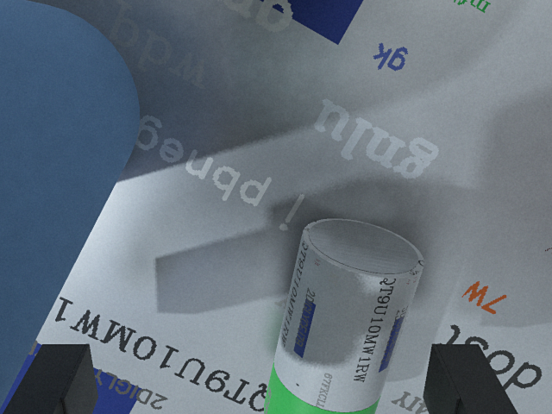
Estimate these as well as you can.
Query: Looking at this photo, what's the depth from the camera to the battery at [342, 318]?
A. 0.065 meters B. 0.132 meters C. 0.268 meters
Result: B
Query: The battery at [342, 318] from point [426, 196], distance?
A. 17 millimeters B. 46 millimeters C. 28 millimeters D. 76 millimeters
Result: B
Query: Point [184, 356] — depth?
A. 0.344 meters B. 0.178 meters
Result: B
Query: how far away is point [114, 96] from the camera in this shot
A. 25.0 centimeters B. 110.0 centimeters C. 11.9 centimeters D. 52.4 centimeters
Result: C
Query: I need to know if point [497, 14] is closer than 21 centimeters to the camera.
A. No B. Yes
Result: B
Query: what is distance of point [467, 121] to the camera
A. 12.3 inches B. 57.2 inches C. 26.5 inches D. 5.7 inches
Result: D
